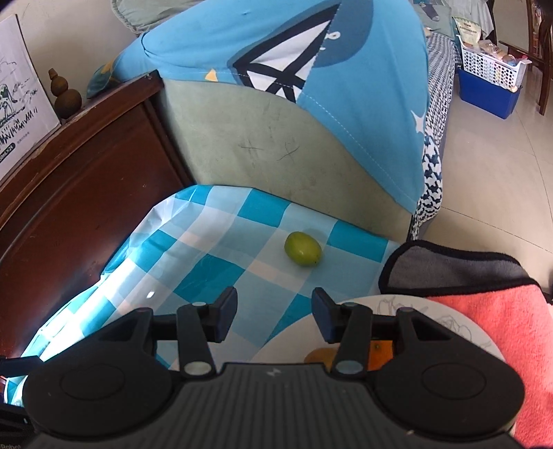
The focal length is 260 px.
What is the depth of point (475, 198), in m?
0.616
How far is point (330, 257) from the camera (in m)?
0.231
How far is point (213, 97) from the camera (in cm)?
23.6
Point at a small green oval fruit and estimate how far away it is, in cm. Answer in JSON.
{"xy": [303, 253], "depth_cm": 22.2}
